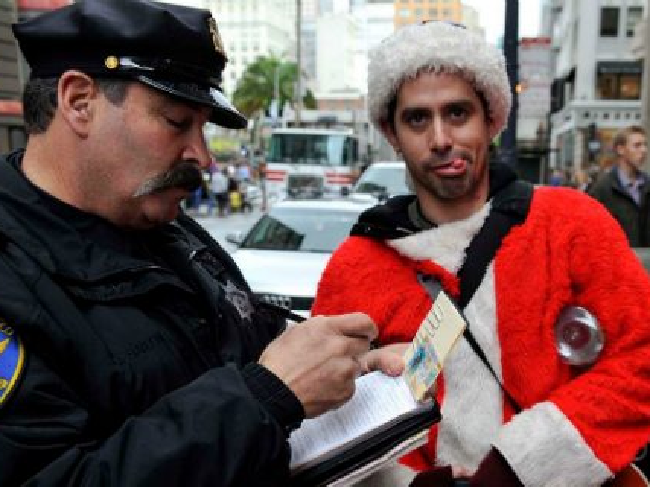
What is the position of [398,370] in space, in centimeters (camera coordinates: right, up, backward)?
(16, -27, -134)

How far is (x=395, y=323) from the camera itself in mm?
1642

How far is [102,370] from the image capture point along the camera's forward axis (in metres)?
1.19

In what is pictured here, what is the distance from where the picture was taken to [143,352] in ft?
4.15

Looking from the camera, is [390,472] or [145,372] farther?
[390,472]

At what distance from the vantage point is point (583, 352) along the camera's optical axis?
1.47 metres

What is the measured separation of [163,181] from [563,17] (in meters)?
46.1

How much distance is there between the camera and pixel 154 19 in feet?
4.50

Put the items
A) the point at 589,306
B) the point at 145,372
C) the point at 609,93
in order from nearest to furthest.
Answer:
the point at 145,372 < the point at 589,306 < the point at 609,93

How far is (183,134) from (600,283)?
3.43 ft

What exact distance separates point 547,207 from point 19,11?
80.2 ft

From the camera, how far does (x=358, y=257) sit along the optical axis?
1763 mm

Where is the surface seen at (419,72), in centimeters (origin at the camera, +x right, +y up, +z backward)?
(26, 47, -170)

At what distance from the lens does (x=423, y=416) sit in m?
1.16

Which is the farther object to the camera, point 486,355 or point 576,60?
point 576,60

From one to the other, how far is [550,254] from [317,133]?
20.3 metres

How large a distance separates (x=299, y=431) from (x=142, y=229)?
0.57m

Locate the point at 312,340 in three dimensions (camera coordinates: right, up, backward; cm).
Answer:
(-2, -18, -119)

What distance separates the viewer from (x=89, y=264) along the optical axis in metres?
1.29

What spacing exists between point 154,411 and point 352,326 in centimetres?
39

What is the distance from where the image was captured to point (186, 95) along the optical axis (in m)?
1.37

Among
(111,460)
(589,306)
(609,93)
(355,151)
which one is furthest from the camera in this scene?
(609,93)

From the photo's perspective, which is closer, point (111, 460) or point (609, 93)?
point (111, 460)
